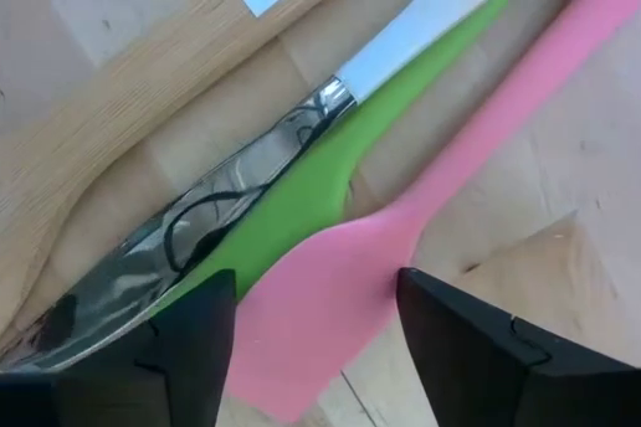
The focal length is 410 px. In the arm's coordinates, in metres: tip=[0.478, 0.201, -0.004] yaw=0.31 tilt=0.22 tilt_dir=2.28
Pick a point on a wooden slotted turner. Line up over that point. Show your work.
Wooden slotted turner: pixel (5, 175)
Where the gripper would land: (328, 290)
Gap right in the image ~ -0.084 m
Gap up in the image ~ 0.030 m
Image right, in the arm's axes = (cos(yaw), sin(yaw)) = (cos(0.31), sin(0.31)) = (0.952, 0.305)
Image up, in the arm's axes = (-sin(yaw), cos(yaw)) = (-0.305, 0.952)
Move = gap right * image right + gap up * image up = -0.084 * (0.952, 0.305) + 0.030 * (-0.305, 0.952) = (-0.089, 0.003) m
Target = tip + move = (0.478, 0.201) + (-0.089, 0.003) = (0.389, 0.204) m
Length of the move = sqrt((-0.089)**2 + 0.003**2) = 0.089 m
Lined up before moving (within 0.02 m)? 0.089 >= 0.02, so no
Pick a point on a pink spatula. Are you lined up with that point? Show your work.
Pink spatula: pixel (389, 250)
Where the gripper would land: (328, 290)
Gap right in the image ~ 0.015 m
Gap up in the image ~ 0.012 m
Image right, in the arm's axes = (cos(yaw), sin(yaw)) = (cos(0.31), sin(0.31)) = (0.952, 0.305)
Image up, in the arm's axes = (-sin(yaw), cos(yaw)) = (-0.305, 0.952)
Move = gap right * image right + gap up * image up = 0.015 * (0.952, 0.305) + 0.012 * (-0.305, 0.952) = (0.011, 0.016) m
Target = tip + move = (0.478, 0.201) + (0.011, 0.016) = (0.489, 0.217) m
Length of the move = sqrt(0.011**2 + 0.016**2) = 0.019 m
Lined up (within 0.02 m)? 0.019 < 0.02, so yes
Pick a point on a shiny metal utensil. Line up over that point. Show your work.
Shiny metal utensil: pixel (179, 262)
Where the gripper would land: (328, 290)
Gap right in the image ~ -0.037 m
Gap up in the image ~ 0.009 m
Image right, in the arm's axes = (cos(yaw), sin(yaw)) = (cos(0.31), sin(0.31)) = (0.952, 0.305)
Image up, in the arm's axes = (-sin(yaw), cos(yaw)) = (-0.305, 0.952)
Move = gap right * image right + gap up * image up = -0.037 * (0.952, 0.305) + 0.009 * (-0.305, 0.952) = (-0.038, -0.003) m
Target = tip + move = (0.478, 0.201) + (-0.038, -0.003) = (0.440, 0.198) m
Length of the move = sqrt((-0.038)**2 + (-0.003)**2) = 0.038 m
Lined up before moving (within 0.02 m)? 0.038 >= 0.02, so no
